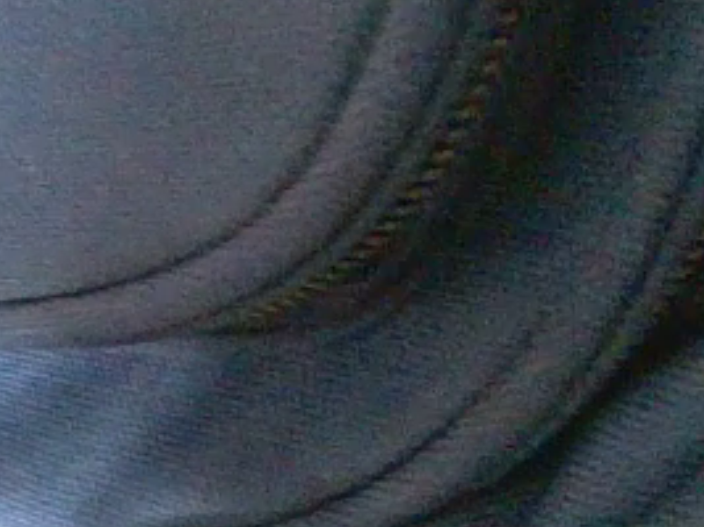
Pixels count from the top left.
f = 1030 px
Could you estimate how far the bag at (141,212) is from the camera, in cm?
8.4 cm
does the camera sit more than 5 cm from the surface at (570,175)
yes
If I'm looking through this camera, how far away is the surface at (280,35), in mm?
75 mm
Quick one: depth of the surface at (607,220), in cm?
7.6 cm
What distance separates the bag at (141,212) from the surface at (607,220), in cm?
3.6 cm
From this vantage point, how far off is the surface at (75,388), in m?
0.097 m
